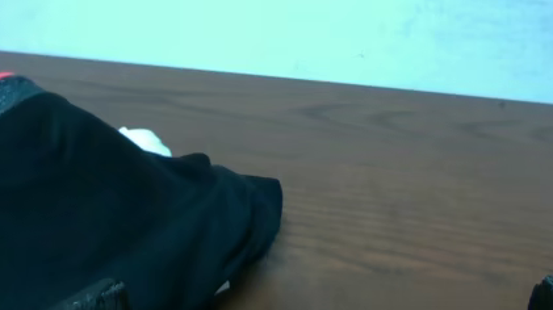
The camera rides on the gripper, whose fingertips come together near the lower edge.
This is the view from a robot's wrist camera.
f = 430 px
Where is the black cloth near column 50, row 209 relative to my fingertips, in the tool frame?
left: 141 mm, down: 48 mm, forward: 106 mm
